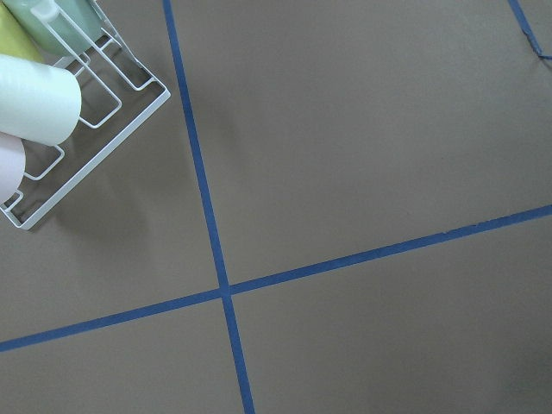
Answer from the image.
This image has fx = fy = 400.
How far is the point at 36,180 to the point at 368,372 (cm)?
Answer:
40.9 cm
Which is farther from the spot the photo was taken from, the point at 368,372 or the point at 11,100?
Answer:
the point at 368,372
What's the depth of the point at 220,329 in this frame (cm)?
Answer:
41.0 cm
